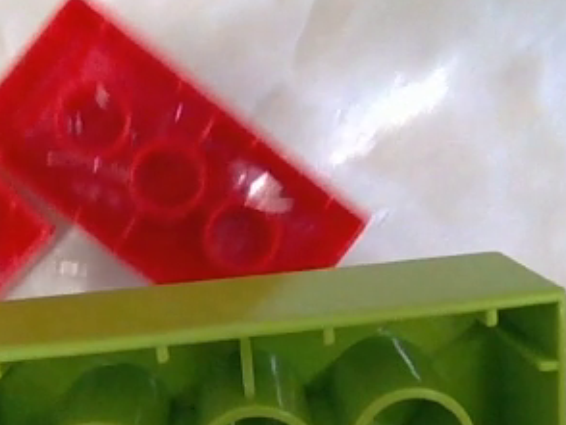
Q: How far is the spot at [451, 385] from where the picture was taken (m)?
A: About 0.087 meters.
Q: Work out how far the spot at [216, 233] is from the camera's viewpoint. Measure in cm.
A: About 13.0 centimeters.
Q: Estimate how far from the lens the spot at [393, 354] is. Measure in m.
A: About 0.081 meters.
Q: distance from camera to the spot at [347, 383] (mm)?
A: About 80 millimeters.
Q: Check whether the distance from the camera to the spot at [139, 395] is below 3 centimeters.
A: No.
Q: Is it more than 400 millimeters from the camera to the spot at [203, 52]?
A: No.
